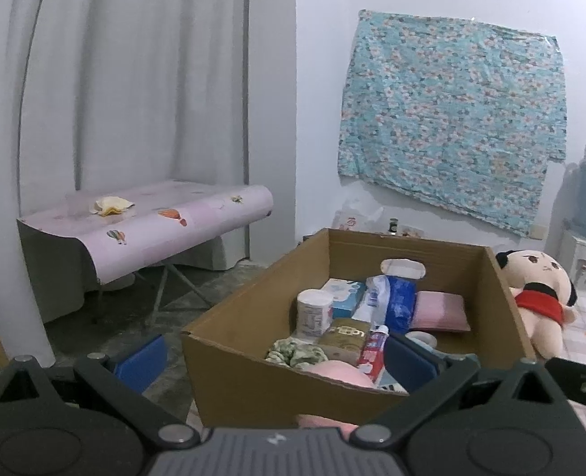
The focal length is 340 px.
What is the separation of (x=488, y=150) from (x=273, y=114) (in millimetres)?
1189

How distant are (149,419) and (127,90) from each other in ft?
4.93

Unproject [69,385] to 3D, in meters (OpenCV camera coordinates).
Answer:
(-0.062, 0.040, 0.074)

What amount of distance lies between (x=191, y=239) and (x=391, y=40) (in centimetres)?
176.6

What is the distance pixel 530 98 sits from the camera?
1472mm

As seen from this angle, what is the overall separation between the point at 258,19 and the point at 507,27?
1511mm

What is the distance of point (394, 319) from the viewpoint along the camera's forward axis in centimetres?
45.5

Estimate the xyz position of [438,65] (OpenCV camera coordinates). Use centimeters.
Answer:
(86.5, -102.4, 170.3)

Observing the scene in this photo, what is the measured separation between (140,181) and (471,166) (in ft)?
5.57

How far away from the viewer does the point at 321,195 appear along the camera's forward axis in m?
1.84

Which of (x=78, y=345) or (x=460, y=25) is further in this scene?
(x=460, y=25)

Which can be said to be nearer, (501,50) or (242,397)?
(242,397)

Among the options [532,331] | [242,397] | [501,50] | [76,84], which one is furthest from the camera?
[501,50]

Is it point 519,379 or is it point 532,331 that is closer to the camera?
point 519,379

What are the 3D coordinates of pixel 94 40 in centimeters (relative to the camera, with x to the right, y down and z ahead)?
(-78.4, -81.6, 104.1)

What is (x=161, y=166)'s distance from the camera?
1.45m

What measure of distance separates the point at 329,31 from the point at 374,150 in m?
0.77

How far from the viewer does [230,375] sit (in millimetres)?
251

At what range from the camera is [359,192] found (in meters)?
2.00

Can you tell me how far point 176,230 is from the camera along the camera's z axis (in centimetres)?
91.3

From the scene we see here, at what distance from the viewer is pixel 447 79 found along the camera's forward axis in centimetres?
168.9

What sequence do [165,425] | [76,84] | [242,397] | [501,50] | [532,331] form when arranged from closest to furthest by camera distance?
[165,425], [242,397], [532,331], [76,84], [501,50]

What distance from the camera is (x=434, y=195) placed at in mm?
1812
